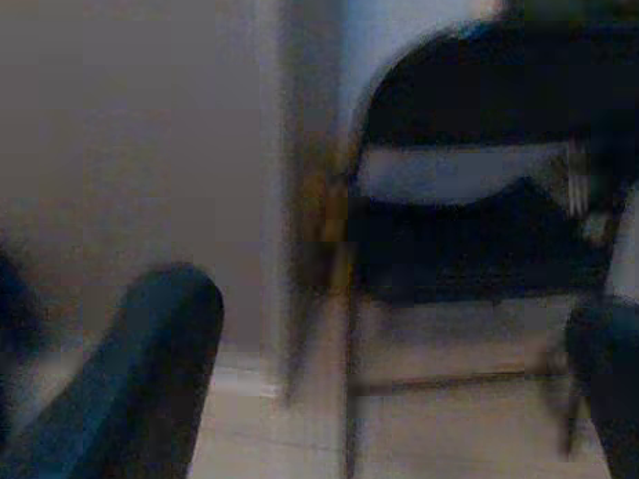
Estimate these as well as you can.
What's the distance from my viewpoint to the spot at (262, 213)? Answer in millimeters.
approximately 834 mm
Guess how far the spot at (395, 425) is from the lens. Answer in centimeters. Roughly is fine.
approximately 95 cm
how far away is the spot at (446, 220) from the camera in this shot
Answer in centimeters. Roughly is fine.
approximately 84 cm
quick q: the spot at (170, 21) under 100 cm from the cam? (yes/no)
yes
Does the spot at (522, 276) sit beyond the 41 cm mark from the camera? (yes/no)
yes
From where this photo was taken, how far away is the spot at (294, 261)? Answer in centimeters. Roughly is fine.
approximately 92 cm
